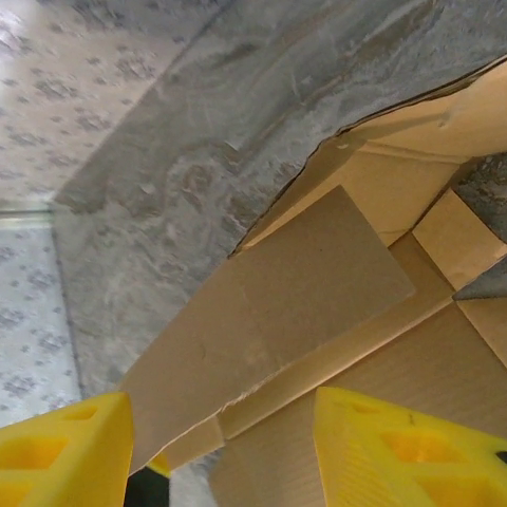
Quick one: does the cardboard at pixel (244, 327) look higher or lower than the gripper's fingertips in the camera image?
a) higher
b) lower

a) higher

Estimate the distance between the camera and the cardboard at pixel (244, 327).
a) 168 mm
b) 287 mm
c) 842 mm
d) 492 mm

a) 168 mm

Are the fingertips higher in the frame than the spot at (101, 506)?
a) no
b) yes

b) yes

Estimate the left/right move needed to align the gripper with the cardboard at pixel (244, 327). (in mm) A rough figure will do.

right by 10 mm

